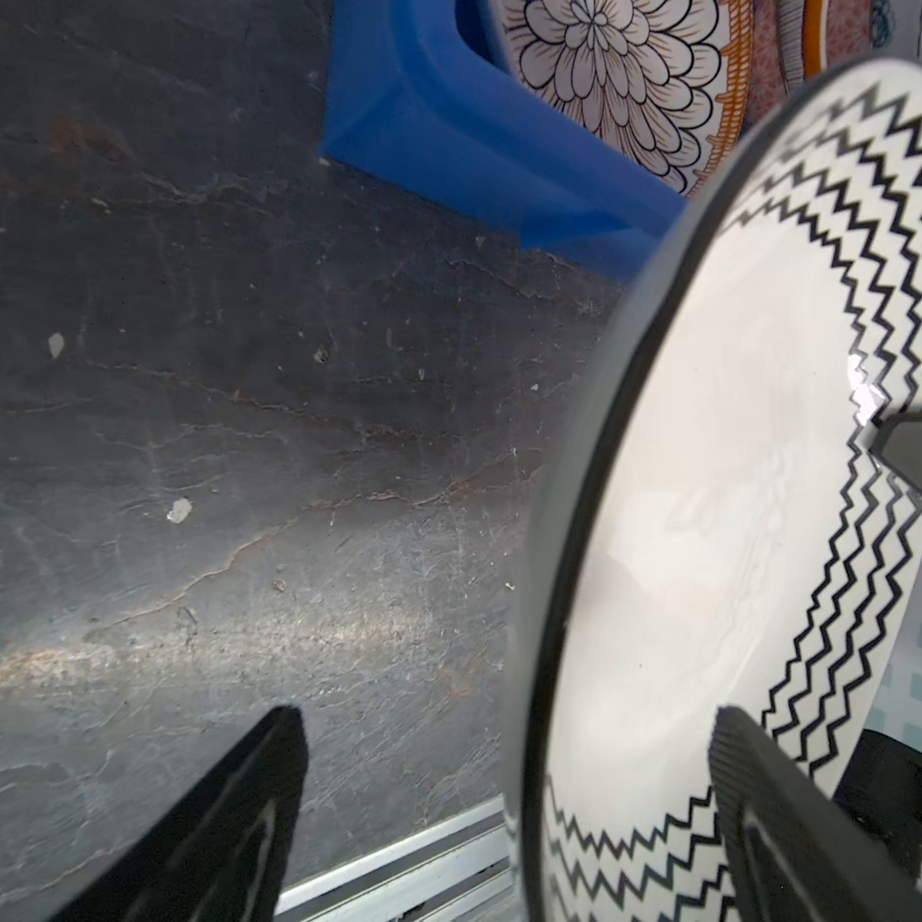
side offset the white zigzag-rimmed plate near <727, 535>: right: 6.8 cm
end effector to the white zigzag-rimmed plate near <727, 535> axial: 6.3 cm
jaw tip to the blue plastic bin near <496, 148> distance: 13.7 cm
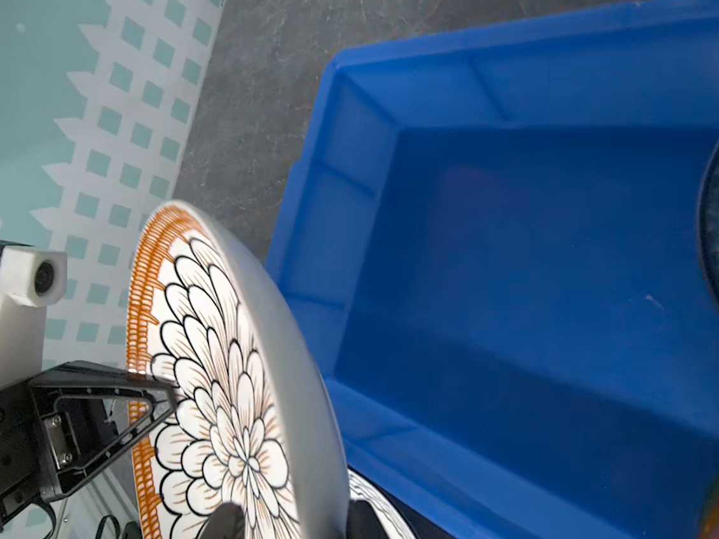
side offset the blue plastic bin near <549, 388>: right: 16.2 cm
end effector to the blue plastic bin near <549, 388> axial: 15.0 cm
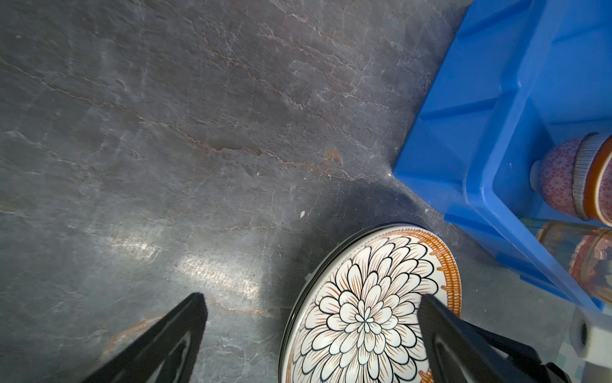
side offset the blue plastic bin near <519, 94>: right: 14.5 cm
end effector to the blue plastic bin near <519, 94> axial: 9.2 cm
